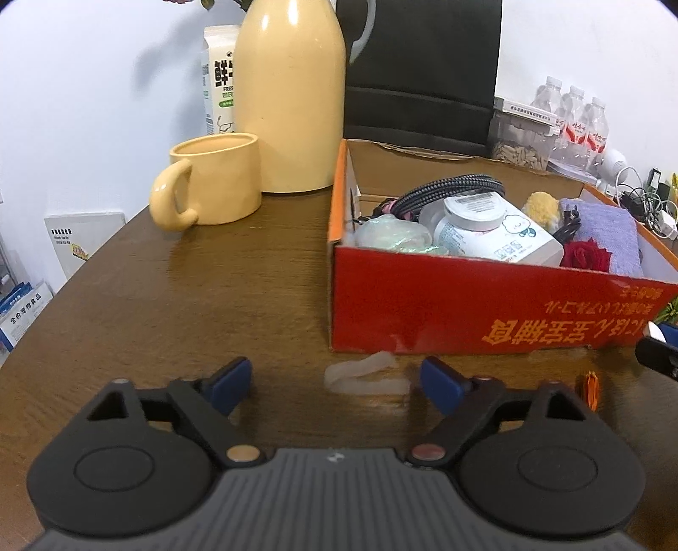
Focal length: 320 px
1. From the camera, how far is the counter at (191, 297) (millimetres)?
Roughly 214 mm from the viewpoint.
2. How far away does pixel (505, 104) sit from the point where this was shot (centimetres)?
Pixel (505, 104) sits about 35.6 cm away.
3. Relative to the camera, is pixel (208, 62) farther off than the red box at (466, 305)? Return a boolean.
true
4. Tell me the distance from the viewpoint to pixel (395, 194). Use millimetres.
Approximately 350 mm.
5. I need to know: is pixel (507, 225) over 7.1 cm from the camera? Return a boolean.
true
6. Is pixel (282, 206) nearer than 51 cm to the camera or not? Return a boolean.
true
